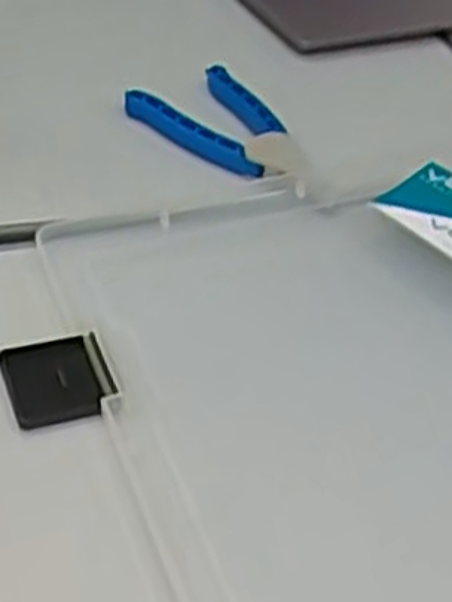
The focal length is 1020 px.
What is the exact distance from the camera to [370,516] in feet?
1.576

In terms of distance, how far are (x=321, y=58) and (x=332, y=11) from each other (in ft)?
0.131

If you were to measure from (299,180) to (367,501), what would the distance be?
0.154 meters

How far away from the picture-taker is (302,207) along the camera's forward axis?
19.07 inches

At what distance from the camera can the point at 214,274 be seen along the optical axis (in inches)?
18.62

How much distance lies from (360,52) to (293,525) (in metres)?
0.297

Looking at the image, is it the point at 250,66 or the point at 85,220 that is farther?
the point at 250,66

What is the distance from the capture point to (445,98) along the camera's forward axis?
542 millimetres

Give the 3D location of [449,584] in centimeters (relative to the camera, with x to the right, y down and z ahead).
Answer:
(10.2, 12.9, 47.4)

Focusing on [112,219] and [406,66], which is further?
[406,66]

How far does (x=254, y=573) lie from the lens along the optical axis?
47.7 cm

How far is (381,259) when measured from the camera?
48.9cm

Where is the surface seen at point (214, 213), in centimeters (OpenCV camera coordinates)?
(-0.5, -4.2, 48.2)

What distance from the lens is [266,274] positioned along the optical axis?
479mm

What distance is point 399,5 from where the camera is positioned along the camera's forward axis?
0.650 meters

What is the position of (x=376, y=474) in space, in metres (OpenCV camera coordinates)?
(0.070, 0.080, 0.481)

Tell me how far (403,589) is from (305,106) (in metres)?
0.257

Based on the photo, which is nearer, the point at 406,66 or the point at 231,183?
the point at 231,183

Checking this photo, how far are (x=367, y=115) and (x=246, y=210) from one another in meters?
0.114

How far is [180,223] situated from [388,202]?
0.100 metres

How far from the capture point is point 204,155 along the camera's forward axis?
51.3cm
